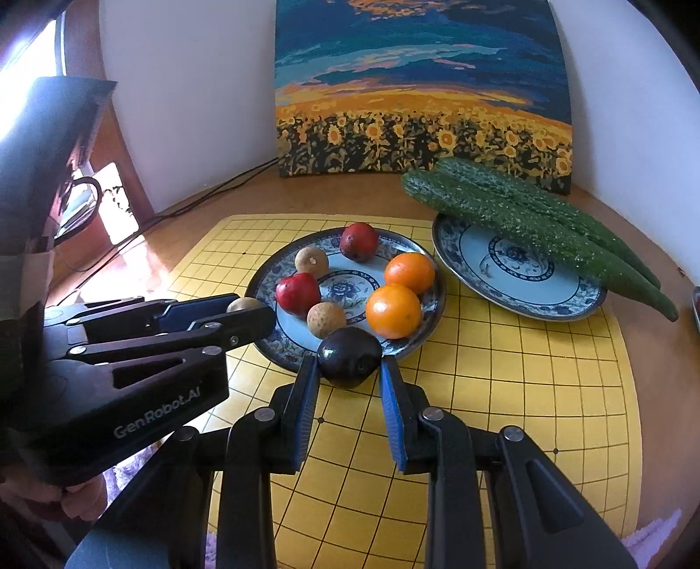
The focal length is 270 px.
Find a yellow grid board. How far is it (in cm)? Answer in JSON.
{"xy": [494, 366], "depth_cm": 14.8}
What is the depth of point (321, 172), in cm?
40.3
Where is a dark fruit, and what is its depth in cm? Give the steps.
Pixel: (348, 354)
Edge pixels: (326, 378), (370, 334)
Size in the image = √((370 − 326)² + (378 − 334)²) = 62 px
Actual size ≈ 2.8 cm
Distance = focal length × actual size / size in the image = 270 × 2.8 / 62 = 12.2 cm
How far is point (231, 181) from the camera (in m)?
0.456
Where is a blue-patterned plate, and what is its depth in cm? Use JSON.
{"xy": [509, 275], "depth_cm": 19.2}
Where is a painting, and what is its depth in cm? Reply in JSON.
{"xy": [383, 86], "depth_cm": 31.1}
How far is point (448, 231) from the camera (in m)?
0.231
